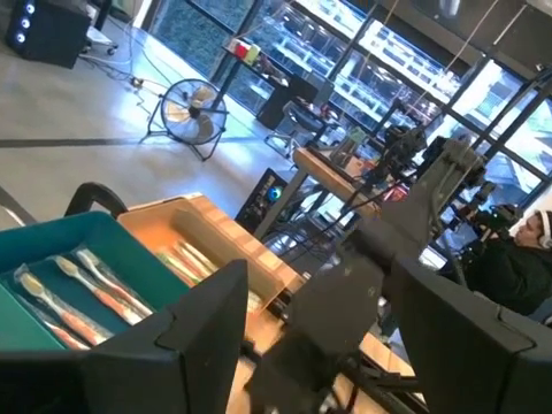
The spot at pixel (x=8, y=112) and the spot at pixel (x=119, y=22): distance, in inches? 110.3in
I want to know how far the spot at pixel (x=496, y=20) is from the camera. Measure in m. 3.752m
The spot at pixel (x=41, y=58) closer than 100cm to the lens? nope
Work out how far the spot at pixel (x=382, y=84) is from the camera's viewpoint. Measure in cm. 407.3cm
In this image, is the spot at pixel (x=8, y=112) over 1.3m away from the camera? yep
